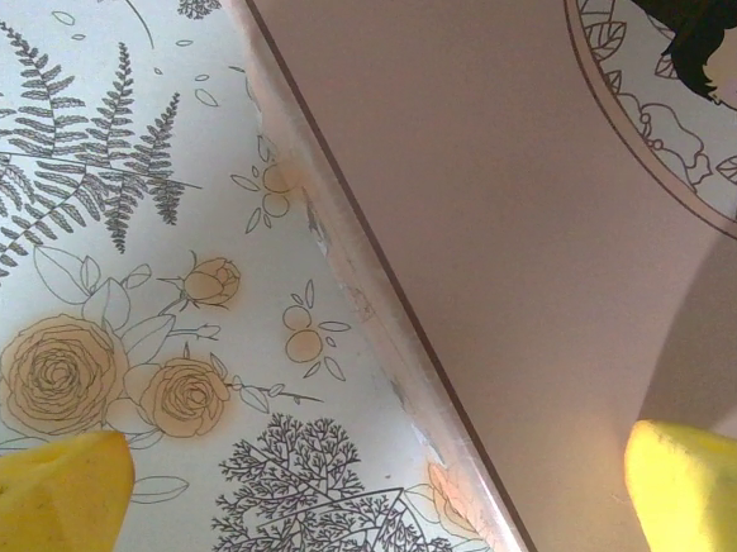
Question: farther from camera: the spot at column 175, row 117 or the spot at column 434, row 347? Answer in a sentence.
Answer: Of the spot at column 175, row 117 and the spot at column 434, row 347, the more remote from the camera is the spot at column 175, row 117.

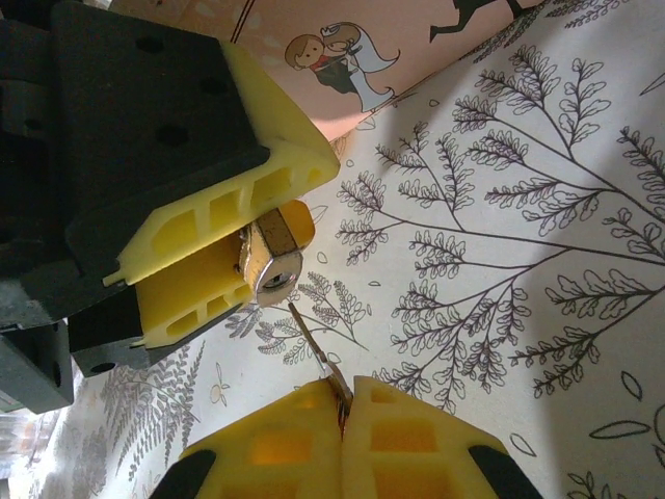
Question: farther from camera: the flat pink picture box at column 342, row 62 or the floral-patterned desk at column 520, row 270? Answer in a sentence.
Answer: Of the flat pink picture box at column 342, row 62 and the floral-patterned desk at column 520, row 270, the more remote from the camera is the flat pink picture box.

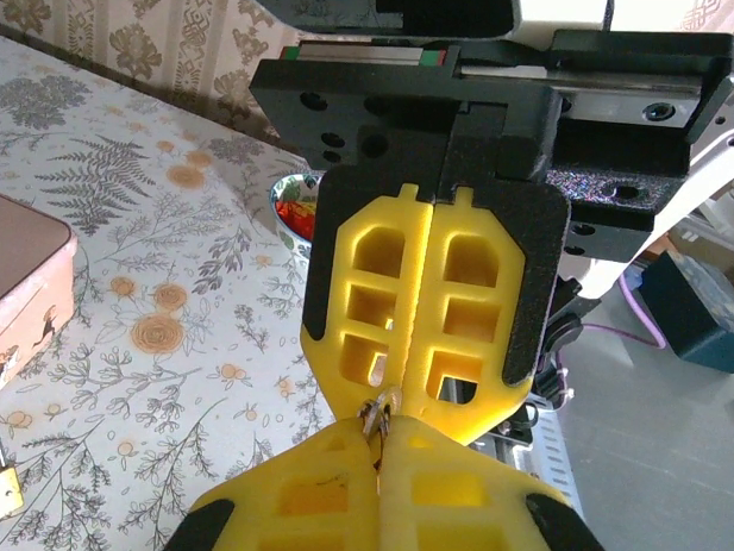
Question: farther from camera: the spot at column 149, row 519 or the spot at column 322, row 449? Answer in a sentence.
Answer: Of the spot at column 149, row 519 and the spot at column 322, row 449, the more remote from the camera is the spot at column 149, row 519.

